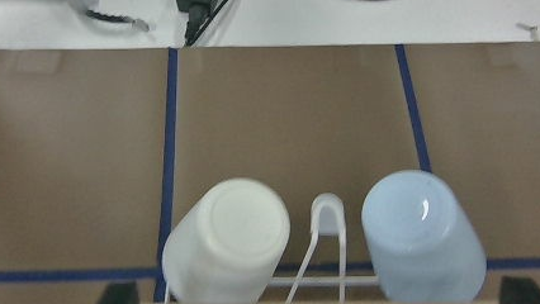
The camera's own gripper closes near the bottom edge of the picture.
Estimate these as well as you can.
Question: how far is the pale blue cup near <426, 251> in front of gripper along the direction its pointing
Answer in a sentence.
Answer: To be level with the pale blue cup near <426, 251>, the gripper must still advance 18.9 centimetres.

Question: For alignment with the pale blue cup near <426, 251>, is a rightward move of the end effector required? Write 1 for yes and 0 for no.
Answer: 1

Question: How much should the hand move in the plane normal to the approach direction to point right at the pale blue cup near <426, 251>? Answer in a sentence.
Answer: The alignment correction needed for the pale blue cup near <426, 251> in the gripper frame is 8.0 centimetres to the right and 6.6 centimetres down.

